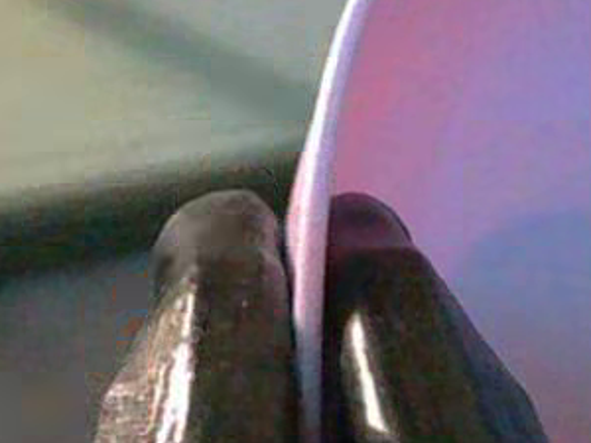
What's the range from the camera to point (463, 258)? Roughly is fine.
Answer:
Approx. 5 inches.
What depth would a depth sensor at the camera report for point (556, 93)? Roughly is fine.
Answer:
Approx. 5 inches.
Where along the depth axis is point (138, 103), counting from the camera? Roughly is fine.
Answer:
Approx. 11 inches.
Point (105, 121) is how far from the camera? Roughly is fine.
Answer:
Approx. 10 inches.
